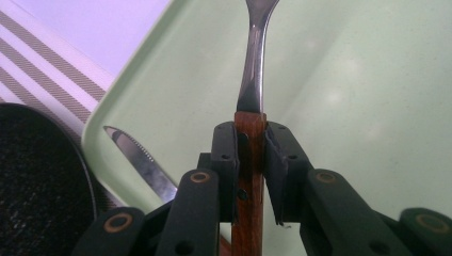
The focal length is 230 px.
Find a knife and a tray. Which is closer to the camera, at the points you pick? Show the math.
Knife: at (140, 161), depth ≈ 18.3 cm
Tray: at (346, 107), depth ≈ 16.0 cm
Depths: 16.0 < 18.3
Answer: tray
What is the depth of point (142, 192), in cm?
18.0
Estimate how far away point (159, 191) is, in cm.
17.7
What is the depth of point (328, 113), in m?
0.16
